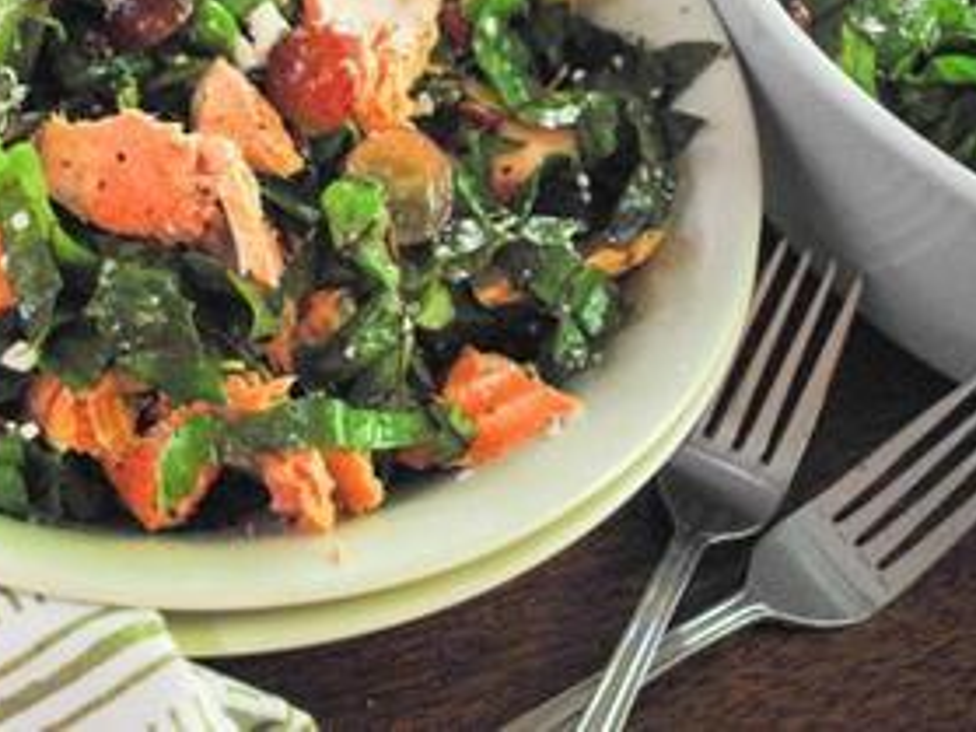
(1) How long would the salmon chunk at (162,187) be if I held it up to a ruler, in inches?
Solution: 2.0
